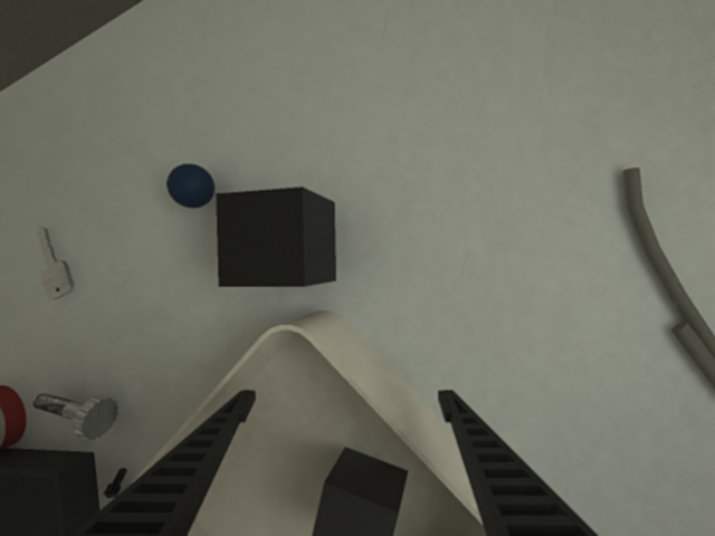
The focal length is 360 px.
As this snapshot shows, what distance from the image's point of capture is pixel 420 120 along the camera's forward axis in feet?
0.70

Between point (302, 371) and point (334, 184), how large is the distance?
0.12m

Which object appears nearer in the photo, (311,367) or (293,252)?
(293,252)

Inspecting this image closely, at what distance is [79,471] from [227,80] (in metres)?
0.31

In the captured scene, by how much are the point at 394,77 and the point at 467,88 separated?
0.04 meters

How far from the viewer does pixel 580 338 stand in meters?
0.19

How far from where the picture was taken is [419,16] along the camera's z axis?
21.2 cm

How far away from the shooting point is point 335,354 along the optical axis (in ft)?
0.59

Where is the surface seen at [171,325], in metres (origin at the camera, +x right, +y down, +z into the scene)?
(-0.135, 0.042, 0.264)

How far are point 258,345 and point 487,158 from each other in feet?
0.53

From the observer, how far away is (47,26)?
4.472 feet

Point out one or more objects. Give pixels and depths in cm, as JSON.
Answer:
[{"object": "key", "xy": [54, 270], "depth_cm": 28.8}, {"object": "bolt", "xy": [115, 484], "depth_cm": 27.2}, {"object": "ball", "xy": [190, 185], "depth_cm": 22.6}, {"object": "bin", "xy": [318, 429], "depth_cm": 23.2}, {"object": "block", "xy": [360, 497], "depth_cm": 18.4}, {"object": "cube", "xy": [275, 238], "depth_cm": 18.5}]

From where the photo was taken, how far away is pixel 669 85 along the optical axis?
0.593ft

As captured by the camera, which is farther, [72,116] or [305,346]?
[72,116]

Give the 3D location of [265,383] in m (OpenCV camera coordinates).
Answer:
(-0.061, 0.077, 0.241)

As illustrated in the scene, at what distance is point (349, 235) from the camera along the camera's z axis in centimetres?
22.7

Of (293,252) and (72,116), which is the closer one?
(293,252)

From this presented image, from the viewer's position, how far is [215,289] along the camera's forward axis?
25.3cm
